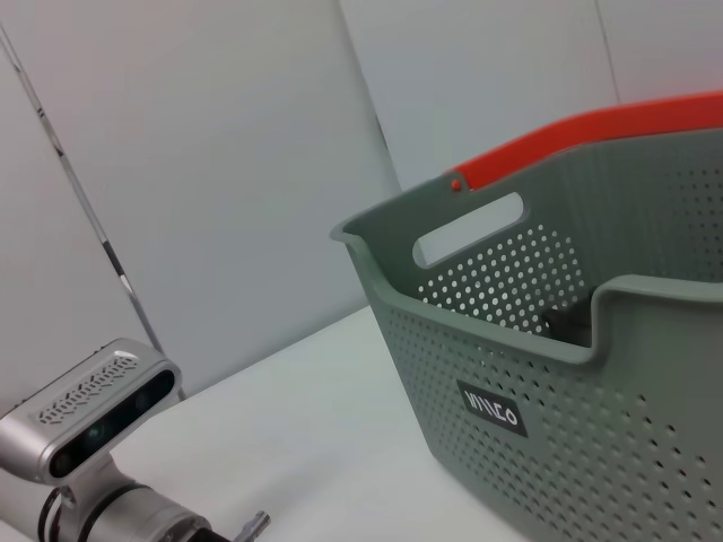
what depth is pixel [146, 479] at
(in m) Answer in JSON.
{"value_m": 0.682}
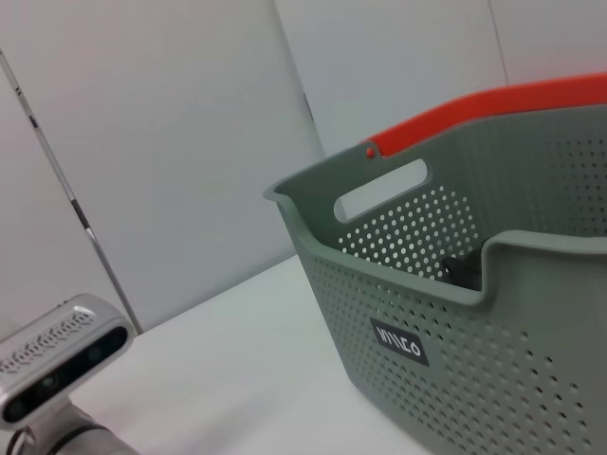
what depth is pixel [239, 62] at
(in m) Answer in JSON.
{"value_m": 0.848}
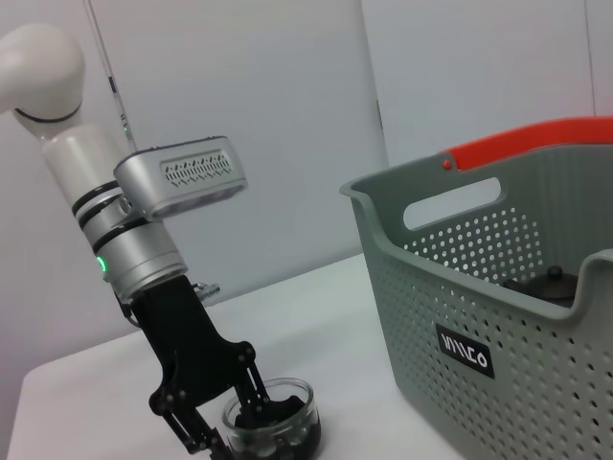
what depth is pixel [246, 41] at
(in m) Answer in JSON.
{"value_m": 0.825}
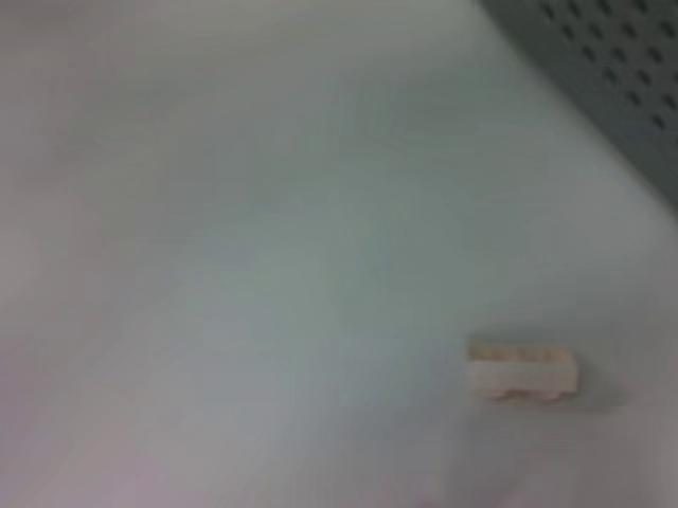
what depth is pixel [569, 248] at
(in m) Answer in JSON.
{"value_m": 0.227}
